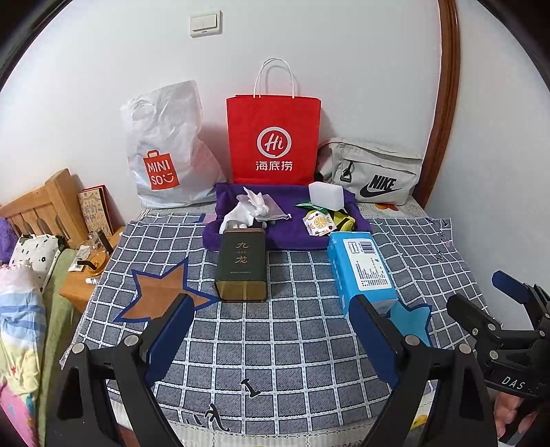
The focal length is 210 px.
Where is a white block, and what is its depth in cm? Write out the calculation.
Location: (326, 196)
Endpoints: (323, 207), (328, 183)
Apparent span = sqrt((328 - 323)**2 + (207 - 183)**2) = 25 px
Real span ~ 5.4 cm
Depth = focal length * real span / apparent span = 210 * 5.4 / 25 = 45.4 cm
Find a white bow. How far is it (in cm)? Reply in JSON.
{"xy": [261, 205], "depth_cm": 45.8}
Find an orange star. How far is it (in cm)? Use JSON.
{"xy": [161, 296], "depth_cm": 33.8}
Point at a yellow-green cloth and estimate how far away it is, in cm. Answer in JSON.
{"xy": [344, 220], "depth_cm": 46.3}
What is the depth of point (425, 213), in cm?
57.9
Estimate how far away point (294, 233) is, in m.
0.47
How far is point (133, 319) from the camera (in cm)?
29.4
